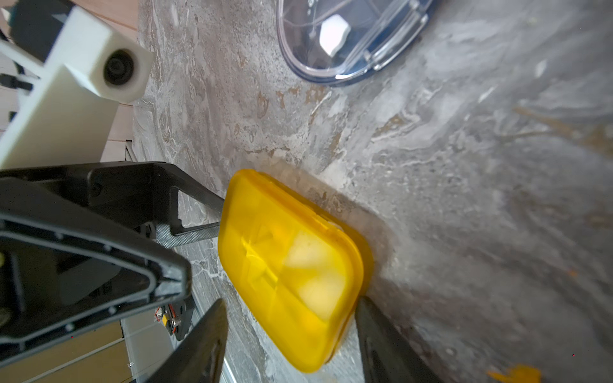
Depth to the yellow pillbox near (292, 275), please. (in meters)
0.101 m

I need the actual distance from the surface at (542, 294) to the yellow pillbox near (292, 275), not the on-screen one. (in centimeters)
8.3 cm

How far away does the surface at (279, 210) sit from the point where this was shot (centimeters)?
10.6 cm

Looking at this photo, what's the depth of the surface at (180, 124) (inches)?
9.7 in

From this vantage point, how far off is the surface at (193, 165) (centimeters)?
22.8 cm

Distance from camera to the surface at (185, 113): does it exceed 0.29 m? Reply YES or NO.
NO

